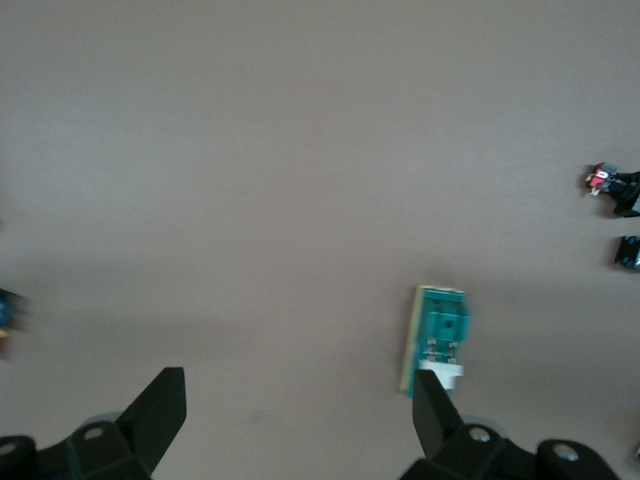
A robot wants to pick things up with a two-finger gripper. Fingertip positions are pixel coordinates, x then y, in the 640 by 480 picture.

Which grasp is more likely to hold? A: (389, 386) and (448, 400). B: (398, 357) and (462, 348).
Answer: B

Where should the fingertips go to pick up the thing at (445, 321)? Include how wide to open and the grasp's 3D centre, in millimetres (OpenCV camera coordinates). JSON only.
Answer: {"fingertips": [[394, 330], [473, 334]], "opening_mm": 86, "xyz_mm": [118, 93, 411]}

